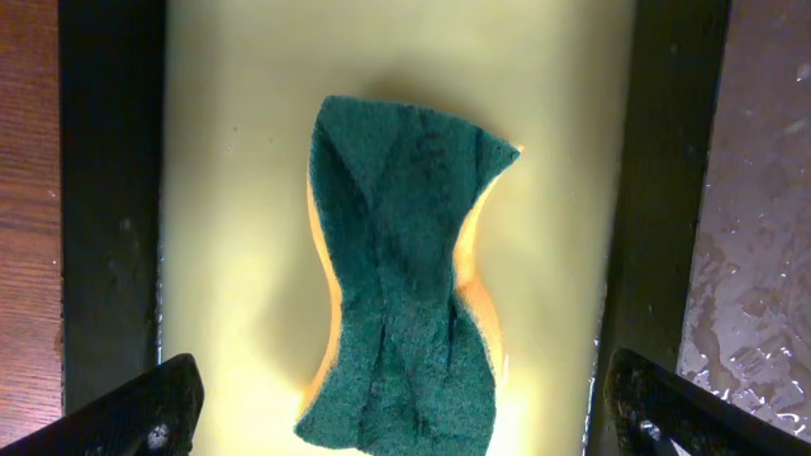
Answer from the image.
Query: how far left right up down to get on the sponge
I need it in centimeters.
Result: 0.1 centimeters right, 3.4 centimeters up
Query: How far does the hand need to go straight ahead to be even with the sponge, in centimeters?
Result: ~5.2 centimeters
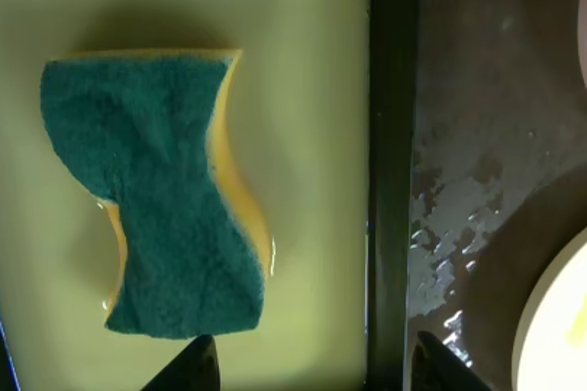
Query: how far left right up down to get on the sponge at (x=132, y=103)
I need it in centimeters.
Result: 6.5 centimeters left, 2.8 centimeters up
Query: How far does the hand need to go straight ahead to be even with the sponge, in centimeters?
Result: ~9.1 centimeters
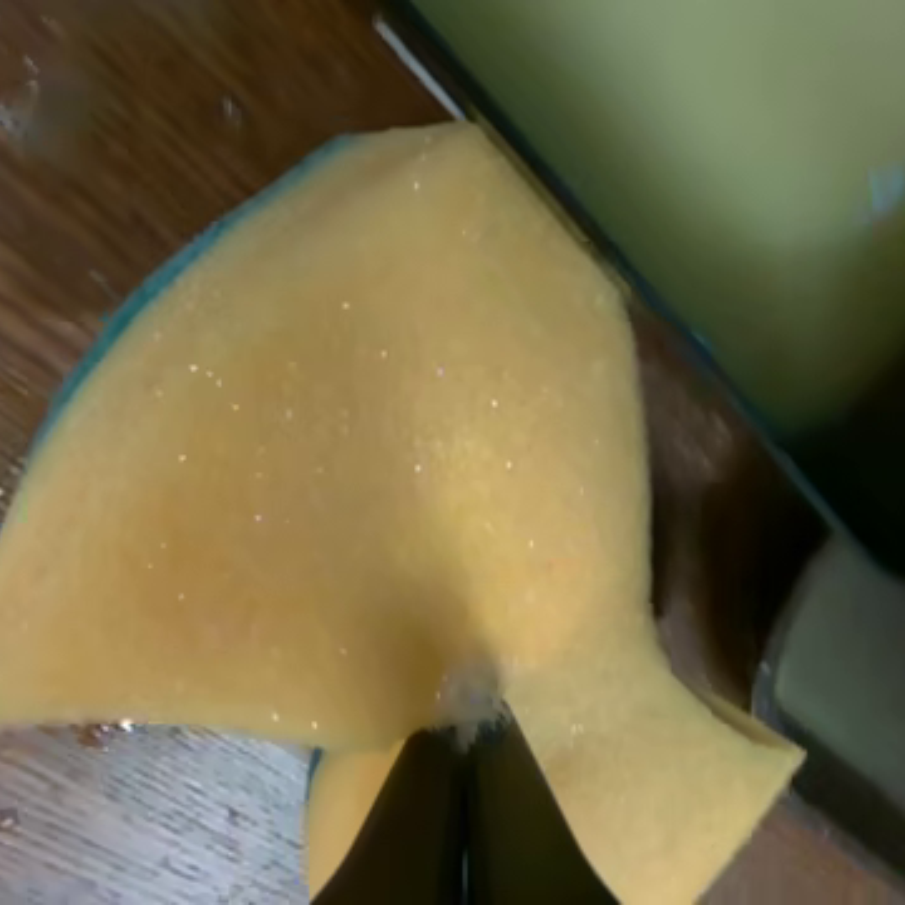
Query: how far left right up down to get on the sponge
I need it in centimeters.
Result: 1.9 centimeters left, 1.2 centimeters up
Query: How far does the hand need to go straight ahead to be even with the sponge, in centimeters?
Result: ~2.8 centimeters
